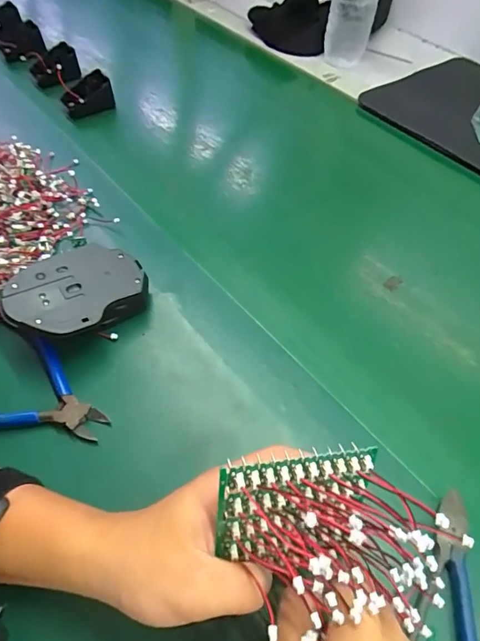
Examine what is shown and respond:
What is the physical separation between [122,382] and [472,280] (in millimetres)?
479

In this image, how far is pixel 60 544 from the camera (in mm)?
238

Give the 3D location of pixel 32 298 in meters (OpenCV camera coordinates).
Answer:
(-0.164, -0.018, 0.355)

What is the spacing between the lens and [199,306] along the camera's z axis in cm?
42.2

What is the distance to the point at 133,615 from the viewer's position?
0.746 feet

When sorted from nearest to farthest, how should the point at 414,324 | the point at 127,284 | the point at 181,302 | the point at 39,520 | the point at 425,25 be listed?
1. the point at 39,520
2. the point at 127,284
3. the point at 181,302
4. the point at 414,324
5. the point at 425,25

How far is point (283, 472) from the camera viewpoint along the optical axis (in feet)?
0.721

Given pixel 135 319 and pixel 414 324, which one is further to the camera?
pixel 414 324

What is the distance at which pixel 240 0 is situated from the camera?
1.004m

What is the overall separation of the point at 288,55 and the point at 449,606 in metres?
0.791

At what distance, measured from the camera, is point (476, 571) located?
0.952ft

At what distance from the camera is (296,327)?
0.774 meters

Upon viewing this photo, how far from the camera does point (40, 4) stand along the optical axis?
110.8cm

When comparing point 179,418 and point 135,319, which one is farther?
point 135,319

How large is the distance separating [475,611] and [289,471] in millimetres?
170

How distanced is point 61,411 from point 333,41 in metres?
0.748

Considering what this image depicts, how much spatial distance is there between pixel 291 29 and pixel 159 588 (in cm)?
98.2

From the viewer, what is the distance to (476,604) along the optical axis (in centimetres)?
27.9

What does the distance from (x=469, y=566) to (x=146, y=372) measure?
0.883 feet

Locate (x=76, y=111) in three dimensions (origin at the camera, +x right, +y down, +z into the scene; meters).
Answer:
(-0.223, -0.284, 0.603)

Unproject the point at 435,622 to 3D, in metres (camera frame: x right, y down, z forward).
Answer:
(0.119, 0.184, 0.272)

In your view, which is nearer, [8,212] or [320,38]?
[8,212]

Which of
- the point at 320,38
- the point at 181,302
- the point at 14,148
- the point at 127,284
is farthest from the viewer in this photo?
the point at 320,38
